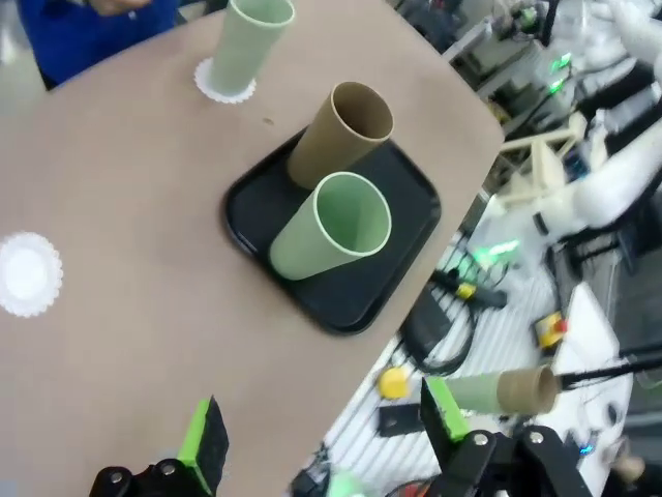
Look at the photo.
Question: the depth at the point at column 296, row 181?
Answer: Approx. 50.3 centimeters.

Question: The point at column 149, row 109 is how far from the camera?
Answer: Approx. 42.3 centimeters.

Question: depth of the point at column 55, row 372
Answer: Approx. 30.3 centimeters.

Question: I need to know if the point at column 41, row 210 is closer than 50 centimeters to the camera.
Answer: Yes.

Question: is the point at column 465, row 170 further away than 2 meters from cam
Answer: No.

